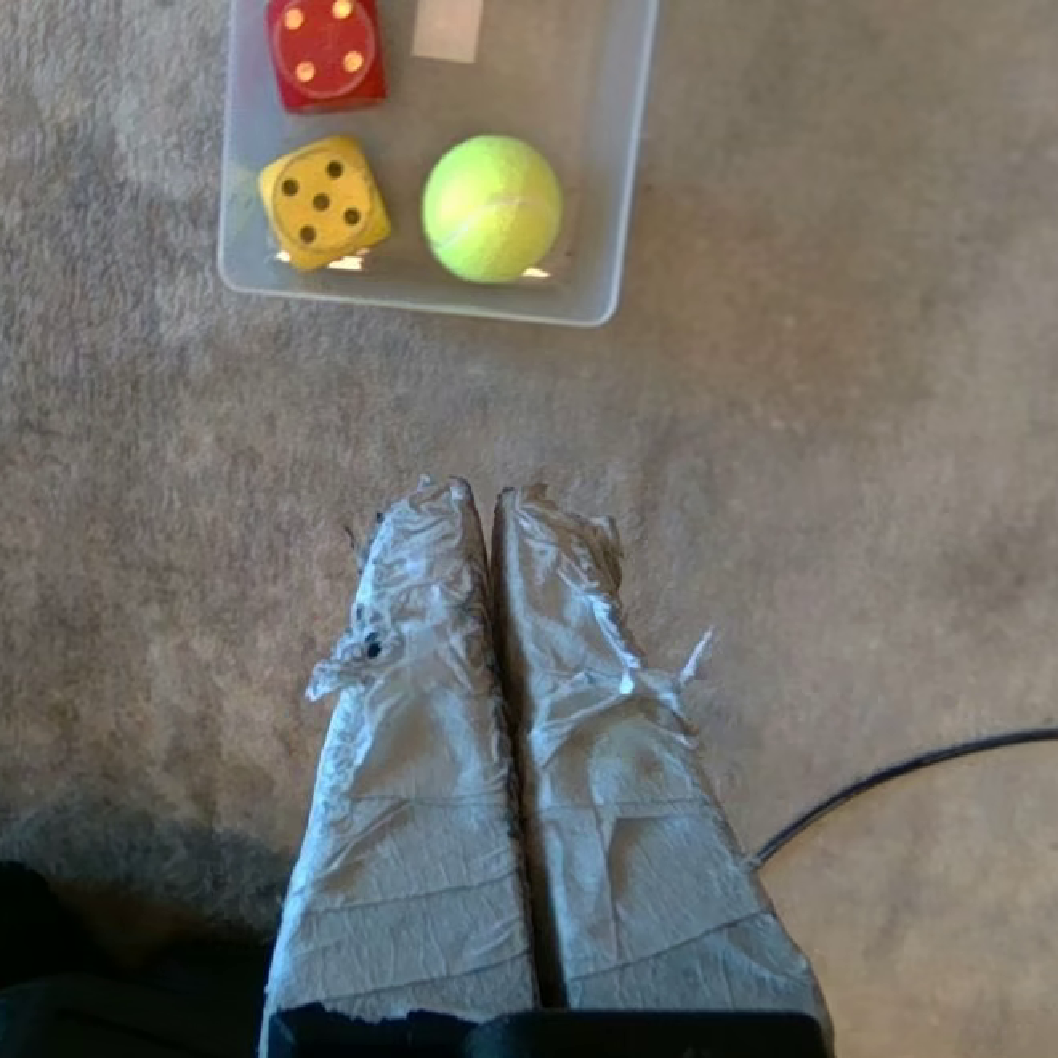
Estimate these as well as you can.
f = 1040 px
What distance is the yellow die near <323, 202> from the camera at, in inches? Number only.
19.0
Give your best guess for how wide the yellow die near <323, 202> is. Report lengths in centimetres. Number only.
5.2
